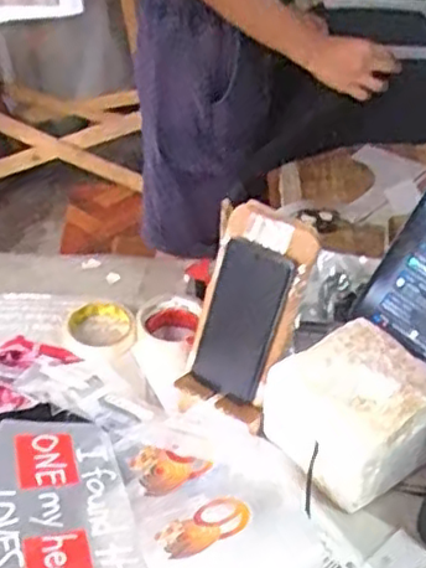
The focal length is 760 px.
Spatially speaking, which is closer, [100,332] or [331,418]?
[331,418]

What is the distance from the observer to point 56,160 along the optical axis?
2.834 metres

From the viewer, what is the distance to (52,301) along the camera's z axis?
107.5 centimetres

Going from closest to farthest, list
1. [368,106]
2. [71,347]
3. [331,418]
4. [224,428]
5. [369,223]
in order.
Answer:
[331,418], [224,428], [71,347], [369,223], [368,106]

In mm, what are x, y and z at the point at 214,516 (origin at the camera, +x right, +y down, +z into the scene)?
(2, 234, 749)

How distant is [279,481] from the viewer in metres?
0.800

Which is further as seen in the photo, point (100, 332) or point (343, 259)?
point (343, 259)

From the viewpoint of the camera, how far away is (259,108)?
149.2cm

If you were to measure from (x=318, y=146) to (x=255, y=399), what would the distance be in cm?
80.0

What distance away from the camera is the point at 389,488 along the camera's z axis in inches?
32.47

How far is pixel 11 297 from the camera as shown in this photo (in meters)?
1.092

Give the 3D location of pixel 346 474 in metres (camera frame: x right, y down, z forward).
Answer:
(0.136, 0.193, 0.766)

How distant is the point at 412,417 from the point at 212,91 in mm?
884

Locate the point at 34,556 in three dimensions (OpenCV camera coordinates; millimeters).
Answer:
(-177, 268, 718)

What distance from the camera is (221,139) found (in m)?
1.523

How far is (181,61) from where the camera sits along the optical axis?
1463 mm

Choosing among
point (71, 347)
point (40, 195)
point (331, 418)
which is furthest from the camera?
point (40, 195)

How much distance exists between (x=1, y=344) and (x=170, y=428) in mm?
270

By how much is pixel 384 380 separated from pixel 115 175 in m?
2.259

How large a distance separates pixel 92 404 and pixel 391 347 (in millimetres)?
363

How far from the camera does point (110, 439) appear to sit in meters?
0.886

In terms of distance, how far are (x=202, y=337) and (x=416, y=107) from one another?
0.824 m

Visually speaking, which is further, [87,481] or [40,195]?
[40,195]
